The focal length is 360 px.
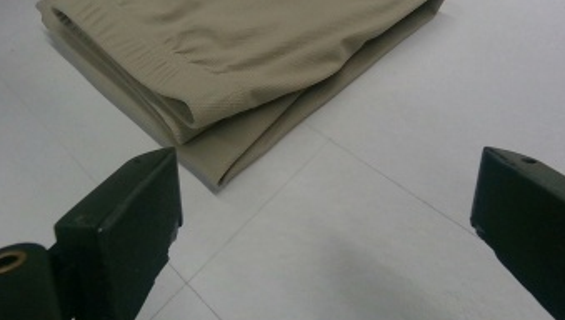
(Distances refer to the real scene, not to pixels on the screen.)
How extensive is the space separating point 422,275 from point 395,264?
0.43 inches

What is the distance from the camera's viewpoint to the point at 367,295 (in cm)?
14.3

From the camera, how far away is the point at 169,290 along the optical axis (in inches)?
5.96

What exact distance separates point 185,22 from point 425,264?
179 mm

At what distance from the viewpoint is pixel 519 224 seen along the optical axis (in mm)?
80

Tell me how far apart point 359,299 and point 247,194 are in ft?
0.22

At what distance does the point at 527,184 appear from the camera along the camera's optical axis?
77 millimetres

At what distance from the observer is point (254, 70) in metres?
0.19

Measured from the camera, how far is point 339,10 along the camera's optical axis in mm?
207

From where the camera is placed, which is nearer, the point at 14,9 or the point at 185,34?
the point at 185,34

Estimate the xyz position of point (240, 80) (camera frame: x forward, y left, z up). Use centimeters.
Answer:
(17.2, 2.0, 3.8)

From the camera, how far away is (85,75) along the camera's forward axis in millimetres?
220

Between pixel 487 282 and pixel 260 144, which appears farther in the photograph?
pixel 260 144

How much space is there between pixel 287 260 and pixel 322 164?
0.161 ft

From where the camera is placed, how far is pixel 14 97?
21.6 cm

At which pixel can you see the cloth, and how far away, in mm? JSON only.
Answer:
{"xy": [247, 20], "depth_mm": 212}

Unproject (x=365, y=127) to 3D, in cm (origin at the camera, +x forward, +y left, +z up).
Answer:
(18.4, -4.3, 1.7)

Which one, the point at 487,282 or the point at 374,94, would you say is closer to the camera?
the point at 487,282
